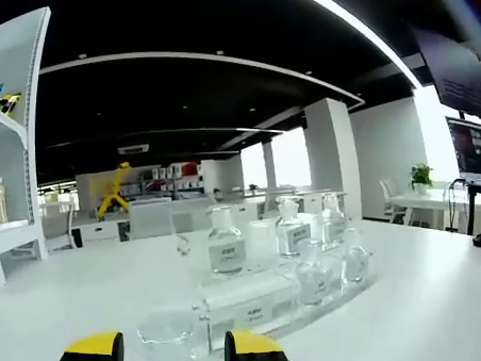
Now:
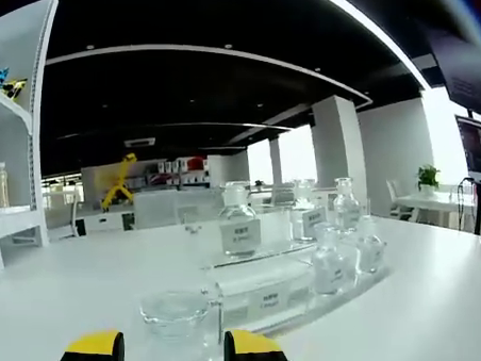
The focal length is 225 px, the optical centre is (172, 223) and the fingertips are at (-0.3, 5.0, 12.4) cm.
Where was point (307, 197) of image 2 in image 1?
[293, 214]
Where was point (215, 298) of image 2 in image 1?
[204, 314]
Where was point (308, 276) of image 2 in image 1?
[291, 289]
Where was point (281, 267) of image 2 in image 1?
[266, 282]
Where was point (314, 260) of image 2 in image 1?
[298, 274]
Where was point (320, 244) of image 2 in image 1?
[304, 259]
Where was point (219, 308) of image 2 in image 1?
[207, 322]
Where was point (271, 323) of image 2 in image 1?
[260, 332]
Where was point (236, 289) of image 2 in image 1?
[224, 303]
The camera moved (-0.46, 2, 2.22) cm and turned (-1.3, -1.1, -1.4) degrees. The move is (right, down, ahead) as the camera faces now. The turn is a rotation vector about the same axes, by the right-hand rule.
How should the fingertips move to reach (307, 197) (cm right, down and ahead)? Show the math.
Same point in image 1: (293, 214)
Lens distortion: too large to triangulate
Depth ≈ 27.3 cm
Right of the camera ≈ 18.8 cm
Down from the camera ≈ -3.6 cm
From the fingertips = (right, down, depth) - fingertips = (18.8, -3.6, 27.3) - (-0.3, 5.0, 12.4) = (19.1, -8.6, 14.9) cm
Would the fingertips close on that exact spot? no
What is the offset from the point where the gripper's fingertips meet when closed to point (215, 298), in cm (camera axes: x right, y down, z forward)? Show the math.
Same point in image 1: (204, 314)
Lens distortion: too large to triangulate
Depth ≈ 20.7 cm
Right of the camera ≈ 4.1 cm
Down from the camera ≈ 7.3 cm
From the fingertips = (right, down, depth) - fingertips = (4.1, 7.3, 20.7) - (-0.3, 5.0, 12.4) = (4.4, 2.3, 8.3) cm
Would the fingertips close on that exact spot? no
